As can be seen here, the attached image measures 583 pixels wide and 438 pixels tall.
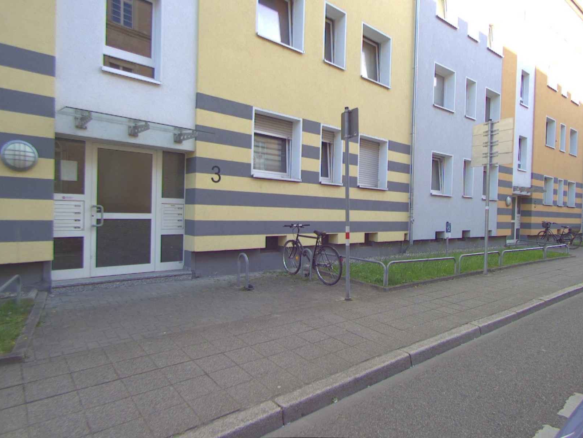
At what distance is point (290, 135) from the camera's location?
8.25m

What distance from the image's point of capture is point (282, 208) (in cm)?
785

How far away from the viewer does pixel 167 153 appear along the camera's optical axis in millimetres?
6712

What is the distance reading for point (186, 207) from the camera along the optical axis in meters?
6.95

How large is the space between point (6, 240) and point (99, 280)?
1.30m

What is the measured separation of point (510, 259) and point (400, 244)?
9.86ft

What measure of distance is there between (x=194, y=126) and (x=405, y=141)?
6484 mm

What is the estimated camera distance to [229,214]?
7047 millimetres

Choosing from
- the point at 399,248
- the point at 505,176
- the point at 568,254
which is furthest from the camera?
the point at 505,176

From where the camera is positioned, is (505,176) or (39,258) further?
(505,176)

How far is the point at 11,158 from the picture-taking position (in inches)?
194

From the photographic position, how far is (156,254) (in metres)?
6.66

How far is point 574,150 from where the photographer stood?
18806mm

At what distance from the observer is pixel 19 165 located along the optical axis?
5.01 metres

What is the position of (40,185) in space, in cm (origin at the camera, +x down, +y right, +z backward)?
(-44, -347, -518)

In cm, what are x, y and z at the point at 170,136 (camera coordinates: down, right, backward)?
(-137, -209, -636)

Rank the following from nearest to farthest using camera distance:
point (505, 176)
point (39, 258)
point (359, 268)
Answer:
point (39, 258), point (359, 268), point (505, 176)

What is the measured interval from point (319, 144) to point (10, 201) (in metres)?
6.53

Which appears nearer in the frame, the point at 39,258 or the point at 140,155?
the point at 39,258

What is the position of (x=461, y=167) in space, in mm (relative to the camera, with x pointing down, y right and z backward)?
(-1742, 5977, -12387)

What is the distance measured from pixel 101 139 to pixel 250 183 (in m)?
2.68

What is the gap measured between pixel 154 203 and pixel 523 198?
16459 mm

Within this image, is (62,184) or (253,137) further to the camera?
(253,137)
